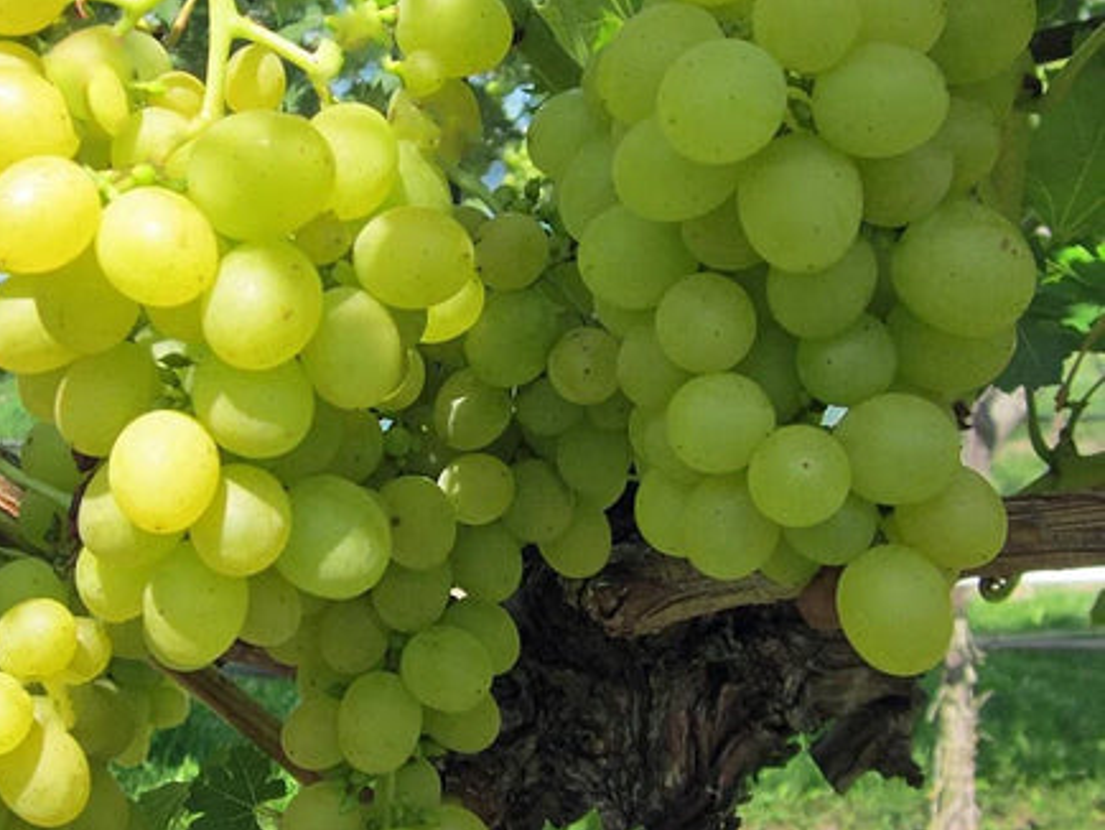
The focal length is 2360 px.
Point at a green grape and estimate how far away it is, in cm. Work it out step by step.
Location: (963, 268)
Opposite edges: (900, 240), (1029, 299)
Size in pixels = sqrt((1029 - 900)^2 + (299 - 240)^2) = 142 px
Physical size ≈ 2.3 cm
Depth = focal length * physical size / size in pixels = 2360 * 2.3 / 142 = 38.2 cm
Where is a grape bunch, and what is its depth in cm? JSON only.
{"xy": [805, 207], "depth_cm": 37.5}
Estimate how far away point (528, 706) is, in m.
0.561
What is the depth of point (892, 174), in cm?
38.6
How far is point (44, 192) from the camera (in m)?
0.364
